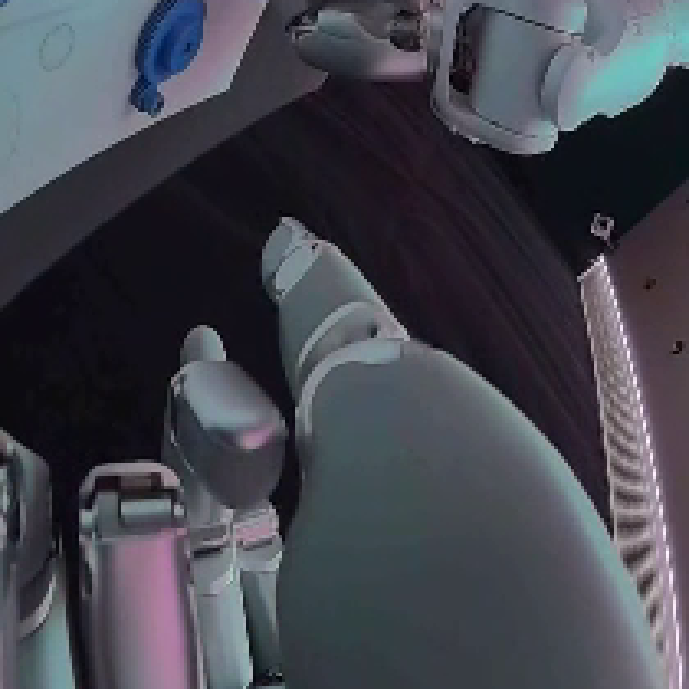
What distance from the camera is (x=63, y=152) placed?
0.817 feet

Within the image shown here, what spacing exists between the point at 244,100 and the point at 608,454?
6.331 feet

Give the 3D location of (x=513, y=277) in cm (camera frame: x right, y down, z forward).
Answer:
(79.6, -26.7, 201.4)

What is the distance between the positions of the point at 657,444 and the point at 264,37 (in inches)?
74.78

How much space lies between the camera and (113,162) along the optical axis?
32.6 centimetres

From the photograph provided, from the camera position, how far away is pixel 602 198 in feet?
9.158

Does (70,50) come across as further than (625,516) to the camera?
No

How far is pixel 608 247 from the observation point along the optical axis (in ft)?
9.515

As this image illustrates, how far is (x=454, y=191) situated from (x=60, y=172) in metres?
1.962

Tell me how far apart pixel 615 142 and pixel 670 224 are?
576 mm

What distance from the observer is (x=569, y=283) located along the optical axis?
8.774ft

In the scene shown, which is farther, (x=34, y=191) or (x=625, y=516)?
(x=625, y=516)

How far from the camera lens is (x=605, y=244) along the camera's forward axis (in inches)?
114.47

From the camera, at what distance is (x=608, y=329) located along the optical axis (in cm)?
237.1

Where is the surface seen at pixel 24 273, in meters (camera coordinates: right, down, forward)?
(-0.247, -0.052, 0.290)

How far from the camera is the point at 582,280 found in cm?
296.8

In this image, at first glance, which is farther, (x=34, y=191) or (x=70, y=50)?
(x=34, y=191)

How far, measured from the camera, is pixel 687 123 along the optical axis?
2397 millimetres

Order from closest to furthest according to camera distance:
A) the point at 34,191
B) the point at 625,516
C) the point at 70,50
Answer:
the point at 70,50, the point at 34,191, the point at 625,516

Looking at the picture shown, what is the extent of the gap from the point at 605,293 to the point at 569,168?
725mm

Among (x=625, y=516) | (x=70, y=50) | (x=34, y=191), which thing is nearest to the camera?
(x=70, y=50)

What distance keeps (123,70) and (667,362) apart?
2296 millimetres

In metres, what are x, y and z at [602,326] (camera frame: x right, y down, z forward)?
(1.560, -0.125, 2.443)
